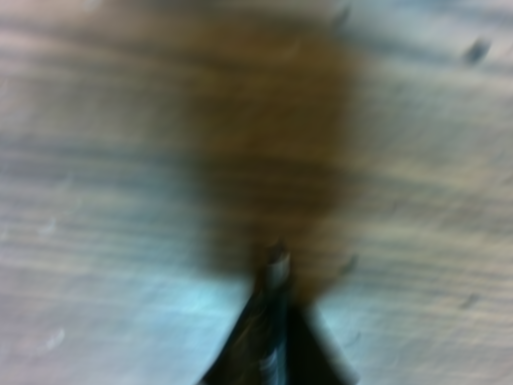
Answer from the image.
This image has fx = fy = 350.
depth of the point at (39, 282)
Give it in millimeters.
100 millimeters

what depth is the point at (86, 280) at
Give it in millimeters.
98 millimeters

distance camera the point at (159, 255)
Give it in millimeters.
94 millimeters

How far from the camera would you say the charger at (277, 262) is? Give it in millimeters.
92 millimeters

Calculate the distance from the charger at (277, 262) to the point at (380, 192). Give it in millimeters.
32 millimeters

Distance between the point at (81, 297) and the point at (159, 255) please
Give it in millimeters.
27 millimeters

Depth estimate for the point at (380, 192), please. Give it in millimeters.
83 millimeters

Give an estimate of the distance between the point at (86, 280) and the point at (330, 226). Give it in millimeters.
68 millimeters

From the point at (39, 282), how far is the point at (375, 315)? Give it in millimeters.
94 millimeters

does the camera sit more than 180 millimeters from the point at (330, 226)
no

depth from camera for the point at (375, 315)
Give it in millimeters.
97 millimeters

